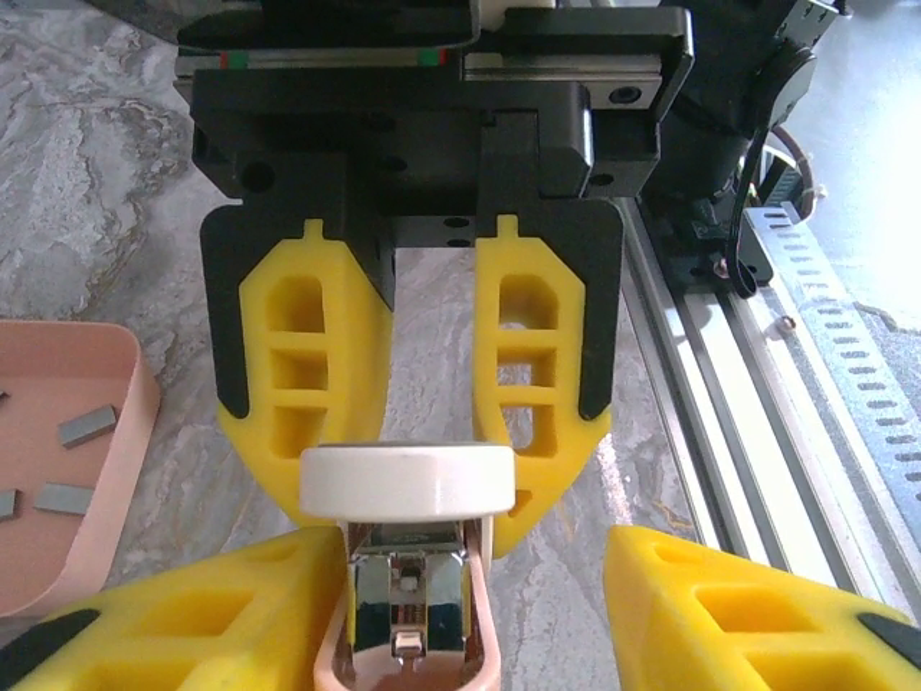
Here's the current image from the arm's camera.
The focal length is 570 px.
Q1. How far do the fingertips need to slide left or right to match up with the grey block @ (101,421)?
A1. left: 18.9 cm

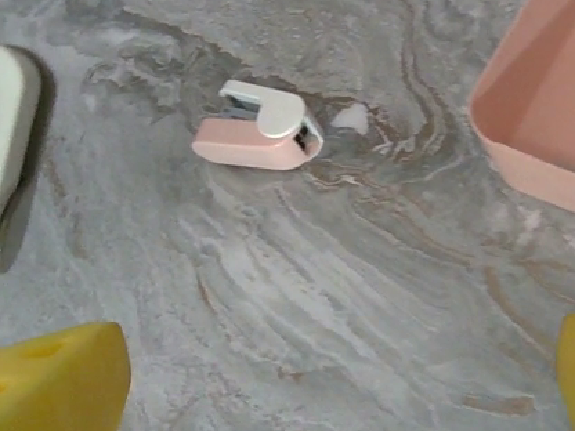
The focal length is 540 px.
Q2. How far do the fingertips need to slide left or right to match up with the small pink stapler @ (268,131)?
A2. left: 3.3 cm

